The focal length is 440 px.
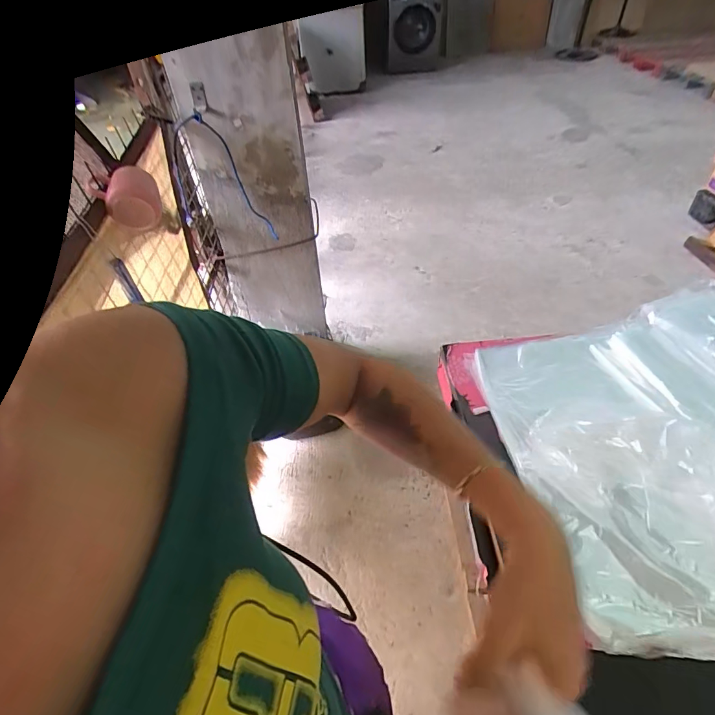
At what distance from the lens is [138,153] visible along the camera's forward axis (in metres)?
1.053

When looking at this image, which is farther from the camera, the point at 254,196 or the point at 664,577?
the point at 254,196

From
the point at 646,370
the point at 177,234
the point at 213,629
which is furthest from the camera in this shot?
the point at 177,234

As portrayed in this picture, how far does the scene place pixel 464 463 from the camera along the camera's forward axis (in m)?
0.353

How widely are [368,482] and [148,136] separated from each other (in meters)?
1.268

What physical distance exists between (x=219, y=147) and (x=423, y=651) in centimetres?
146.5

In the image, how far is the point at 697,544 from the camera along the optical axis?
1.679ft

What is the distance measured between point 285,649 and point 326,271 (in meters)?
2.398

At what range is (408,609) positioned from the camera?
130.3 cm

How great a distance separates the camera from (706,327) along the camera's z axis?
755mm

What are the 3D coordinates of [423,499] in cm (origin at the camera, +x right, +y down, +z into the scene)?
(23.3, 49.9, 154.9)

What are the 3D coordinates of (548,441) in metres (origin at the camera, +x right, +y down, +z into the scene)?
(0.264, 0.116, 0.608)

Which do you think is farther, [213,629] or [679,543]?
[679,543]

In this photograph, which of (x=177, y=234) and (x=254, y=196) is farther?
(x=254, y=196)

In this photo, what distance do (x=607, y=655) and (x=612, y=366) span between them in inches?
17.17

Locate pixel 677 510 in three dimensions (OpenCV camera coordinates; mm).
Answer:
(394, 189, 544)

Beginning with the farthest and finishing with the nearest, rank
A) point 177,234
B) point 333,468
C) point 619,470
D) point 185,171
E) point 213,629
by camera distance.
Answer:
point 333,468 > point 185,171 > point 177,234 > point 619,470 > point 213,629

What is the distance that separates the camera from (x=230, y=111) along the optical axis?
1117 mm

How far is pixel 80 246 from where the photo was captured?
0.740 metres

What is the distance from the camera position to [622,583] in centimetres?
49.6

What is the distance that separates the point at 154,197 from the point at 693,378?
986mm

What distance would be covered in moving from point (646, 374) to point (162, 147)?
3.871 ft

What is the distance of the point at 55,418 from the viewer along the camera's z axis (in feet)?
0.626
